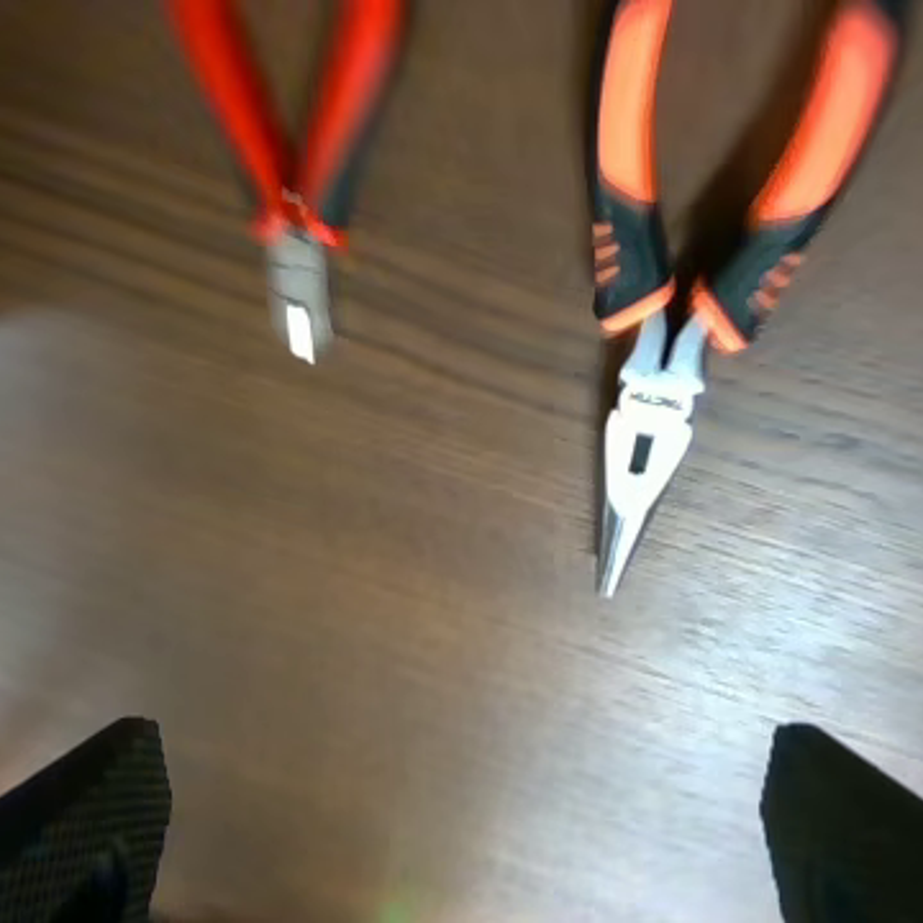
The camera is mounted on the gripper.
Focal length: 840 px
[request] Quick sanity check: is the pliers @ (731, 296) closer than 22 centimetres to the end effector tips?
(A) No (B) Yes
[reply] B
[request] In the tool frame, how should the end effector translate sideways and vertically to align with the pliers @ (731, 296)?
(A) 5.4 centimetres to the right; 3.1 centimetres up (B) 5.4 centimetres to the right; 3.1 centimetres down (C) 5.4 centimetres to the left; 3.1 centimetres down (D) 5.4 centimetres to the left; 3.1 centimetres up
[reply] A
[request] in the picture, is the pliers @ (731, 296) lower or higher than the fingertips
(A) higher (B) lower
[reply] A
